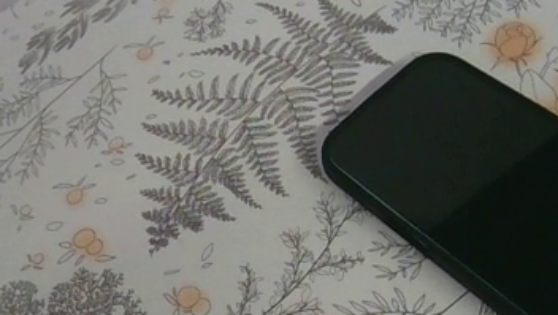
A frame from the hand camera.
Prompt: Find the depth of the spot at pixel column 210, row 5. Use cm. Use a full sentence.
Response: In this image, the depth of the spot at pixel column 210, row 5 is roughly 37.4 cm.

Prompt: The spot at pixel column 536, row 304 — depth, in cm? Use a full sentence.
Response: Measured from the camera, the spot at pixel column 536, row 304 is 26.3 cm away.

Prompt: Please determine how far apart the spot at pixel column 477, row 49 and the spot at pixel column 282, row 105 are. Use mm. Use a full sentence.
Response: The vector from the spot at pixel column 477, row 49 to the spot at pixel column 282, row 105 has a length of 88 mm.

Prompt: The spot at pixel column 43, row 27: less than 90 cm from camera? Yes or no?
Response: Yes.

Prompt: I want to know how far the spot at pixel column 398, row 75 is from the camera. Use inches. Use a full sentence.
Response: From where the picture was taken, the spot at pixel column 398, row 75 is about 12.6 in away.

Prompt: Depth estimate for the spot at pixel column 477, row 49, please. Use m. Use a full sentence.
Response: The camera sees the spot at pixel column 477, row 49 at a depth of 0.337 m.

